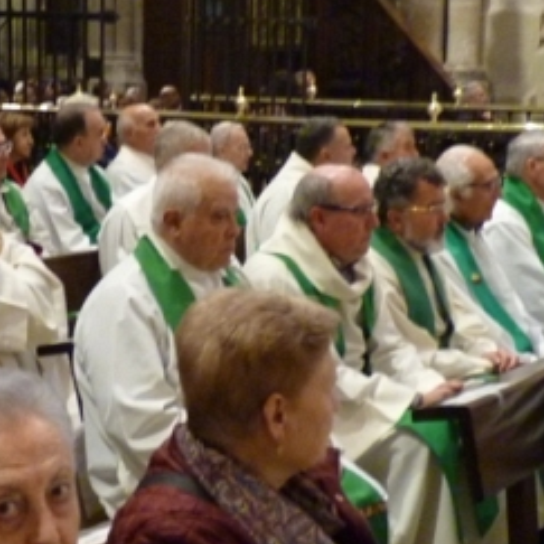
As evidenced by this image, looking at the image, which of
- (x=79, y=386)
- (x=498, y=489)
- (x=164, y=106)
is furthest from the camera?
(x=164, y=106)

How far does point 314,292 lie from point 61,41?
1133 cm

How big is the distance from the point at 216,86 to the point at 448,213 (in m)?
6.51

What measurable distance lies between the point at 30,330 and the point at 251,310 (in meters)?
2.42

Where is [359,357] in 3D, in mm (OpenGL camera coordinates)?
(276, -271, -4674)

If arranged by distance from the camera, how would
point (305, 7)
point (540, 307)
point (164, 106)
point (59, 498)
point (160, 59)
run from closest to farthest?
point (59, 498) < point (540, 307) < point (164, 106) < point (305, 7) < point (160, 59)

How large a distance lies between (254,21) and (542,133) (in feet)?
17.0

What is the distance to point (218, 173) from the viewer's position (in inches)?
163

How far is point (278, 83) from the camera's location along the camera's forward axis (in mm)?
11616

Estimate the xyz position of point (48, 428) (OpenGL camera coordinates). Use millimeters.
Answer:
(-300, -210, -1945)

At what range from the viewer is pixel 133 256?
13.7 feet

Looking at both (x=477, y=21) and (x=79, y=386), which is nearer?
(x=79, y=386)

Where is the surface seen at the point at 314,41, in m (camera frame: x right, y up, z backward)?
(0.34, 1.89, -12.08)

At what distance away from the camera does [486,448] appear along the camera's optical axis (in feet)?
11.5

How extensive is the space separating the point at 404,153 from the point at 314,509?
4.76 m

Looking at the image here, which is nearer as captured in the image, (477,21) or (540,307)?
(540,307)

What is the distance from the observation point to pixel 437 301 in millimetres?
5023

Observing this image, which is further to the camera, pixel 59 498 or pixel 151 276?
pixel 151 276

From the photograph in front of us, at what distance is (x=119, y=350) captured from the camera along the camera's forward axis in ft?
13.0

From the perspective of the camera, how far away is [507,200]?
6.25 meters

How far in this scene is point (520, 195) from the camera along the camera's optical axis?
626cm

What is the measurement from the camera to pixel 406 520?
4.20 metres

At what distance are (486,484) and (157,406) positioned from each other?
924 mm
